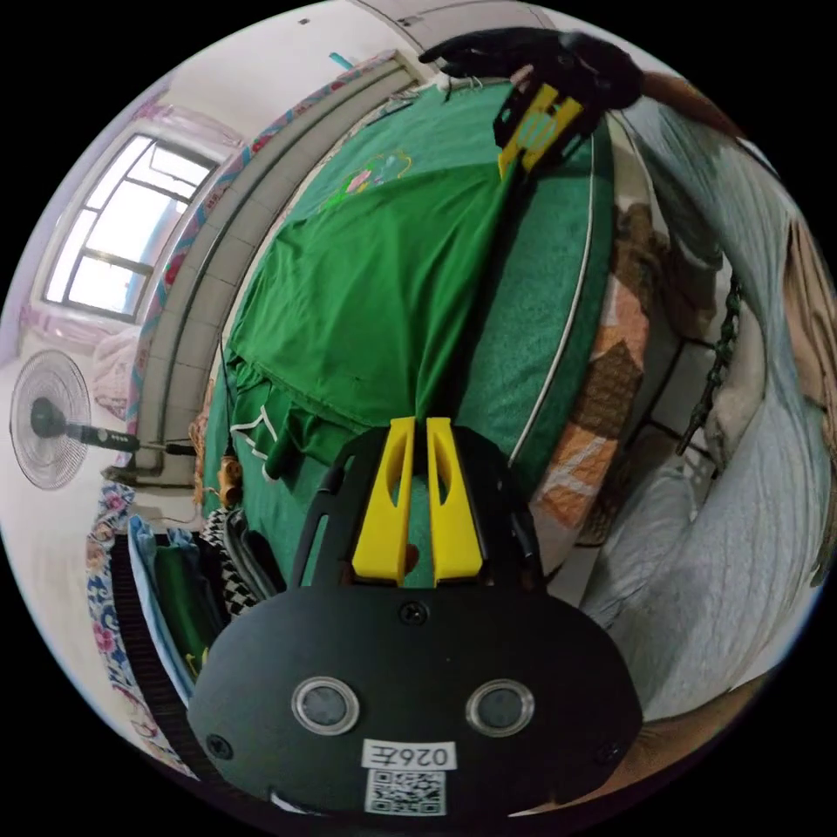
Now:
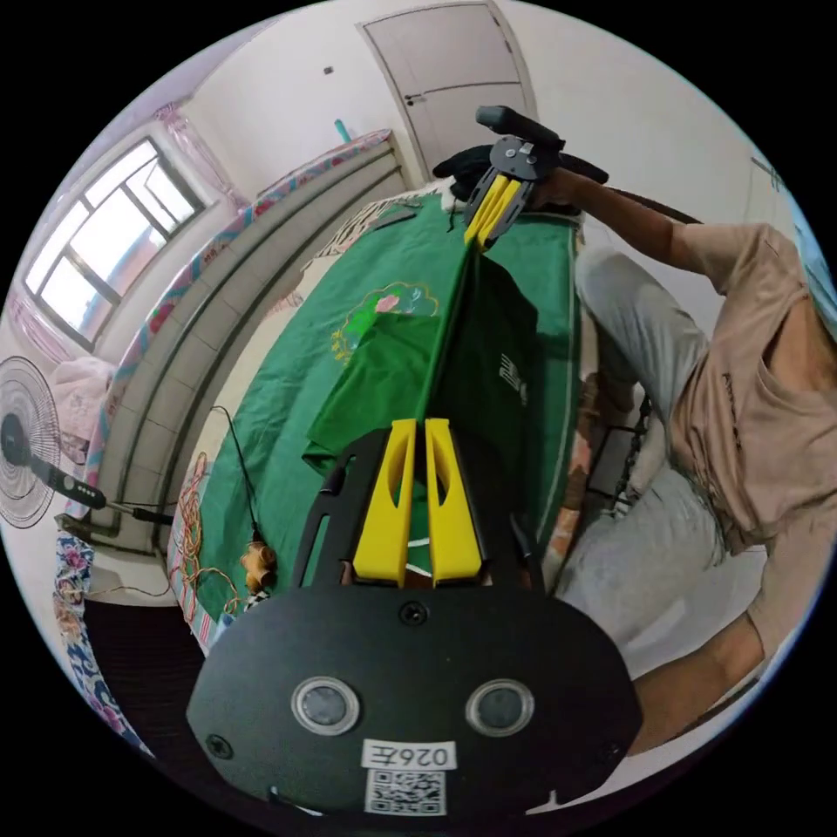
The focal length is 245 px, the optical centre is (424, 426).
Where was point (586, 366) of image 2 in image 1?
[625, 193]
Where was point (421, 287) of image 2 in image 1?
[395, 153]
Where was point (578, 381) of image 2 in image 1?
[610, 205]
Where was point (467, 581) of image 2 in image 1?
on the gripper
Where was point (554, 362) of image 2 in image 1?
[563, 180]
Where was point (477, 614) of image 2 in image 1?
on the gripper
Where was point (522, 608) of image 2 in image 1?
on the gripper
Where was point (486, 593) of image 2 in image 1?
on the gripper
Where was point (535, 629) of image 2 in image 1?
on the gripper
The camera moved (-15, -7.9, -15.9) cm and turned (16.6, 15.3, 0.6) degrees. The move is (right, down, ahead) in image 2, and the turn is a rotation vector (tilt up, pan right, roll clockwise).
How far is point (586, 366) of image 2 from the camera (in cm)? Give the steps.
Same point in image 1: (625, 193)
Lens distortion: too large to triangulate
Estimated depth ≈ 40.2 cm
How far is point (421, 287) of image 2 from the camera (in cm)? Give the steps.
Same point in image 1: (395, 153)
Lens distortion: too large to triangulate
Estimated depth ≈ 57.0 cm
